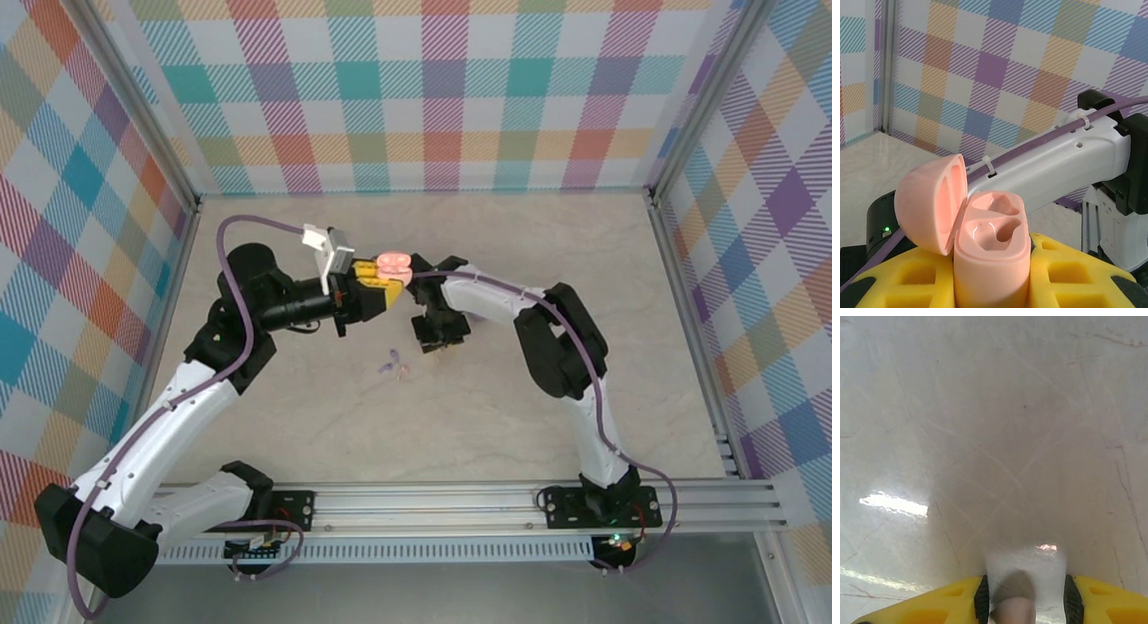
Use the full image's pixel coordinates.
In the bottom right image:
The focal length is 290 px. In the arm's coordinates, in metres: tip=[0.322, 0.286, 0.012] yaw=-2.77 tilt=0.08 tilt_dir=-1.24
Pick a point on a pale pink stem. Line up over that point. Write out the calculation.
Pale pink stem: pixel (1013, 622)
Where the gripper would land: (1026, 591)
Gap right in the image ≈ -0.004 m
Gap up in the image ≈ -0.004 m
Image right, in the arm's axes = (cos(yaw), sin(yaw)) = (cos(-2.77), sin(-2.77)) = (-0.932, -0.363)
Image up, in the arm's axes = (-sin(yaw), cos(yaw)) = (0.363, -0.932)
Move = gap right × image right + gap up × image up = -0.004 × (-0.932, -0.363) + (-0.004) × (0.363, -0.932) = (0.002, 0.005) m
Goal = tip + move = (0.322, 0.286) + (0.002, 0.005) = (0.324, 0.291) m
Length of the move = √(0.002² + 0.005²) = 0.005 m
Lined up already (within 0.02 m)? 0.005 < 0.02, so yes
